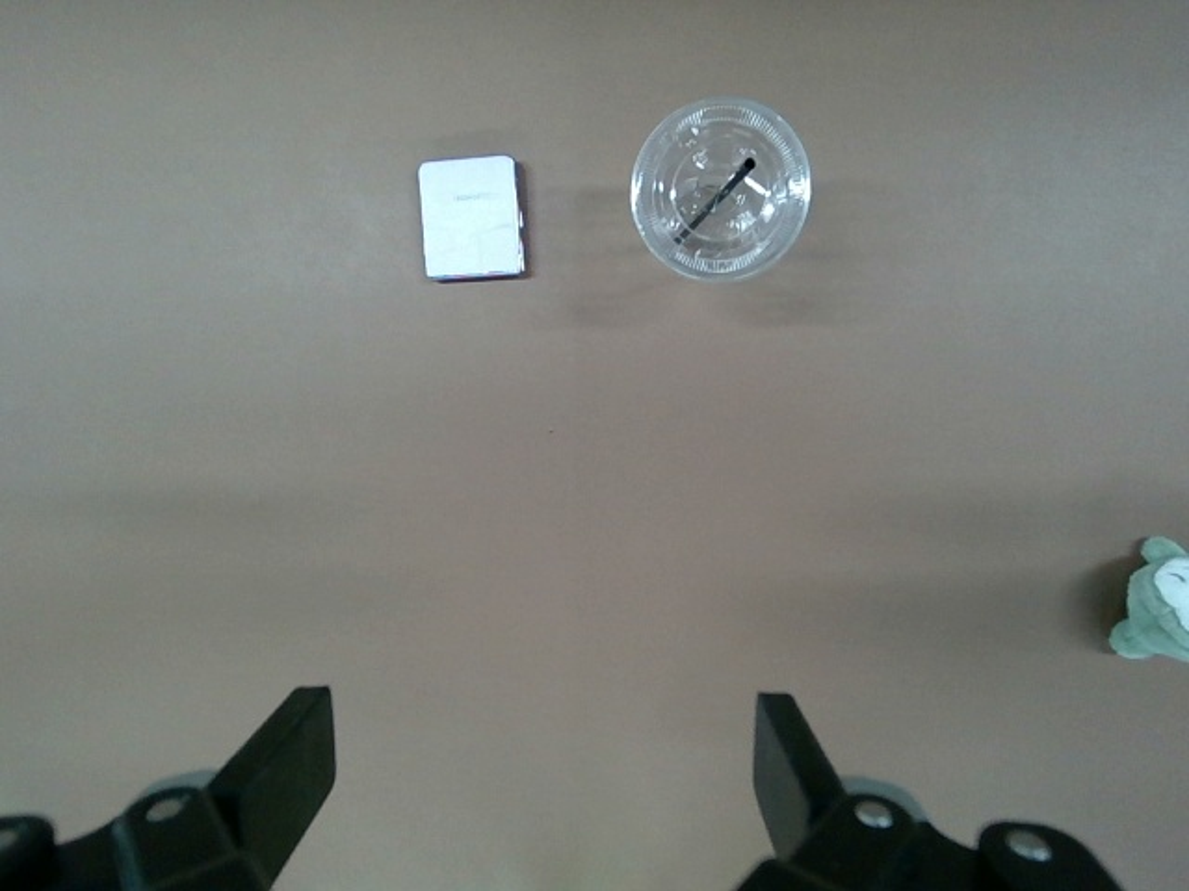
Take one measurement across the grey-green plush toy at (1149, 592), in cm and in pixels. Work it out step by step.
Real size ≈ 8.7 cm
Endpoints: (1149, 539), (1149, 656)
Size in the image = 656 - 539 = 117 px
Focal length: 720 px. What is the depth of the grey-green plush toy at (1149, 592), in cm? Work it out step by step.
Depth = focal length × real size / size in the image = 720 × 8.7 / 117 = 53.5 cm
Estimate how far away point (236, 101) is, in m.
0.552
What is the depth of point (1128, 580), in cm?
54.8
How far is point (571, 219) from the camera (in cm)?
54.4
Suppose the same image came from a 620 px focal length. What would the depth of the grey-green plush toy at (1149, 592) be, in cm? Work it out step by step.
Depth = focal length × real size / size in the image = 620 × 8.7 / 117 = 46.1 cm
